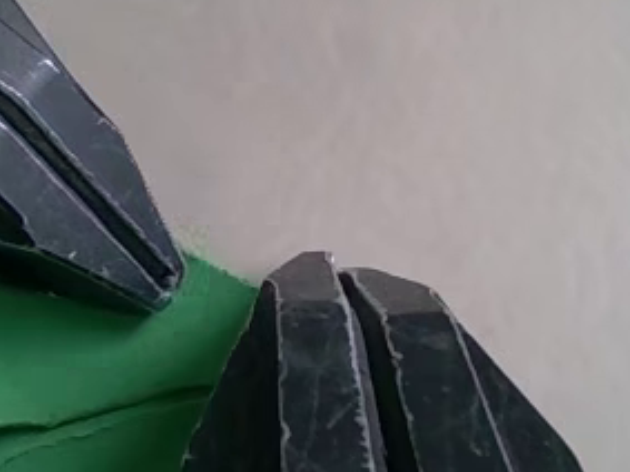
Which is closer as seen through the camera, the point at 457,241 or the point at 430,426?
the point at 430,426

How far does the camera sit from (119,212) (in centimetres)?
9.6

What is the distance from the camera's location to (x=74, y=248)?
94 millimetres

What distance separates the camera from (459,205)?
0.111 metres

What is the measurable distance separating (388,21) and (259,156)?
2.8 centimetres

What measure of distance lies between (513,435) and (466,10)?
7.3 cm

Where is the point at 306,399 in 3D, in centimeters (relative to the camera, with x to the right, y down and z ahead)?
(-0.1, 1.3, 7.0)

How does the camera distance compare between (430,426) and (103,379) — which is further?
(103,379)

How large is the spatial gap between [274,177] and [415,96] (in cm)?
2.2

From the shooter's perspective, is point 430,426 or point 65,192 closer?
point 430,426

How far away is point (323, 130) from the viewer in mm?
115

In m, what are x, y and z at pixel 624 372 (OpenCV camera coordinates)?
(0.035, 0.016, 0.102)

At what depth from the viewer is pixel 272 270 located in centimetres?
10.8

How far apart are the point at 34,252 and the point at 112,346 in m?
0.015

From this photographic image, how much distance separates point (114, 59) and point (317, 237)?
0.039m

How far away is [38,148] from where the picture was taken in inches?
3.70

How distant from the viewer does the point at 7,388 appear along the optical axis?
9.5 cm

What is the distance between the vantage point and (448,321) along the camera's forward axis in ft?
0.275

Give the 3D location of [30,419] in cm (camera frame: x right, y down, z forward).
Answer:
(-3.1, 2.0, 9.4)

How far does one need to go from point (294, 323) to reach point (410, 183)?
3.7 centimetres

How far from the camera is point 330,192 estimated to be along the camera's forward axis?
0.368 ft
